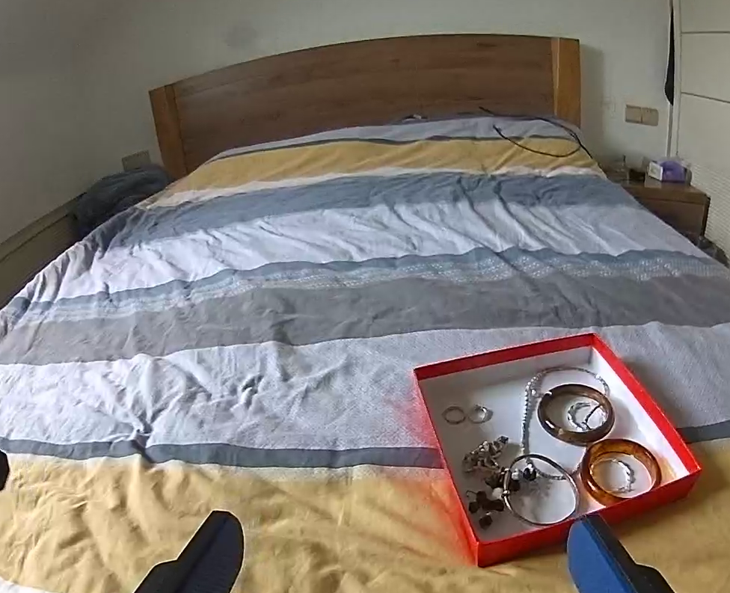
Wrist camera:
what is distance of pixel x=193, y=480 to the camera -> 38.7 cm
what is distance of pixel x=597, y=459 to the camera -> 34.6 cm
what is distance of pixel x=83, y=482 to the camera -> 40.1 cm
what is distance of pixel x=49, y=216 to the camera -> 173.3 cm
what is distance of pixel x=621, y=217 to the camera -> 91.1 cm
what is distance of pixel x=384, y=84 to the camera -> 177.0 cm
Determine the distance from pixel x=624, y=213 to pixel x=49, y=216. -> 218.1 cm
